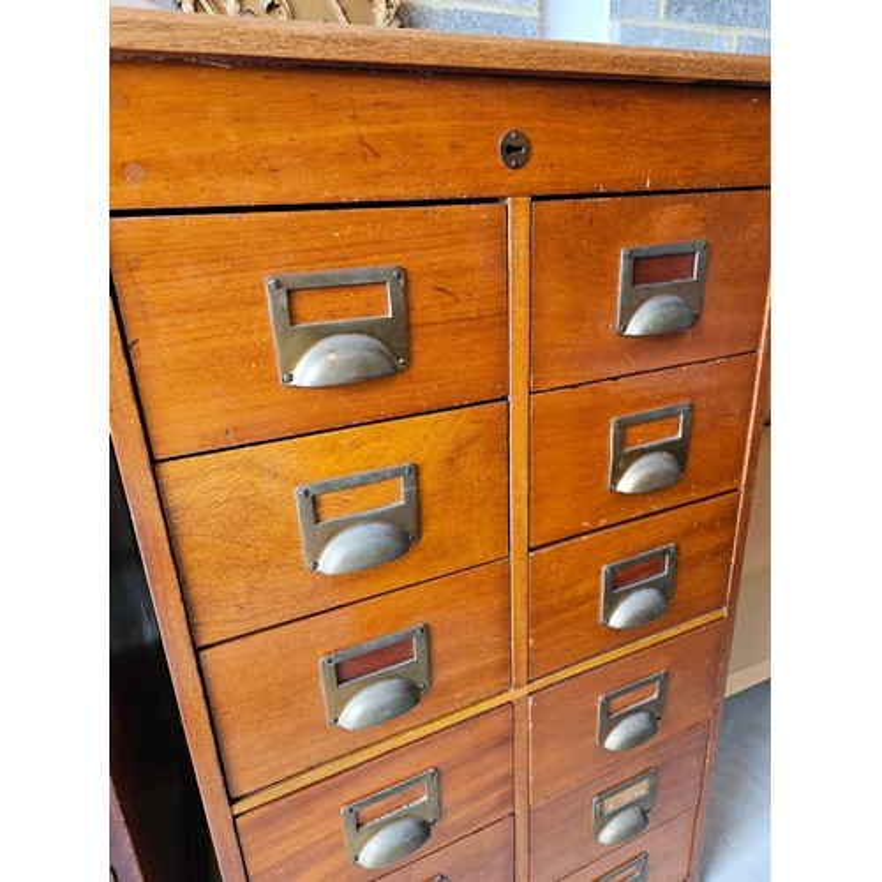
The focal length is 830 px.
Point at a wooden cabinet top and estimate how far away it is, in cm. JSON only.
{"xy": [406, 52], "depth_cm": 79.4}
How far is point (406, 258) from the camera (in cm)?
86.8
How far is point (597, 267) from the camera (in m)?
0.96
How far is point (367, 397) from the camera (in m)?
0.90
